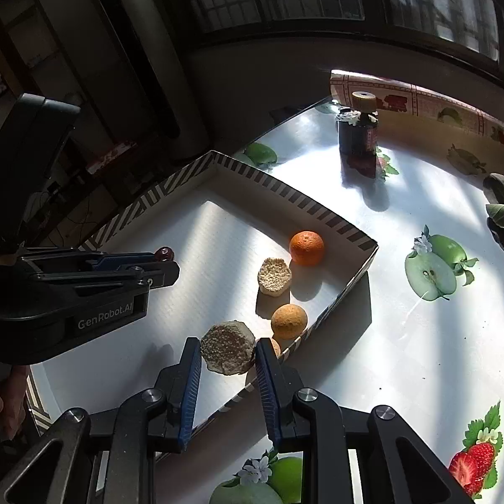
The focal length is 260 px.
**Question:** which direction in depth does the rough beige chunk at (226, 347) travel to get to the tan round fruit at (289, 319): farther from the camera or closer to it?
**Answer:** Farther

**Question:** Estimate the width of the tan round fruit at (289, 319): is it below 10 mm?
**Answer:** No

